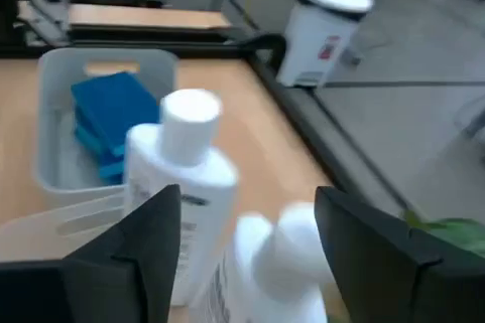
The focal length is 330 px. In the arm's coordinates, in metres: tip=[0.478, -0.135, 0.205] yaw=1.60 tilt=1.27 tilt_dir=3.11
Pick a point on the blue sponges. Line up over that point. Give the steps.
Blue sponges: at (108, 121)
Where the gripper would land: (232, 256)
Gap right in the image: about -0.098 m
Gap up in the image: about 0.174 m
Image right, in the arm's axes = (cos(yaw), sin(yaw)) = (cos(1.60), sin(1.60)) = (-0.029, 1.000)
Image up, in the arm's axes = (-sin(yaw), cos(yaw)) = (-1.000, -0.029)
Move = gap right * image right + gap up * image up = -0.098 * (-0.029, 1.000) + 0.174 * (-1.000, -0.029) = (-0.171, -0.103) m
Goal = tip + move = (0.478, -0.135) + (-0.171, -0.103) = (0.307, -0.238) m
Length of the move = sqrt((-0.171)^2 + (-0.103)^2) = 0.200 m
Lined up before the move (within 0.02 m)? 0.200 >= 0.02, so no
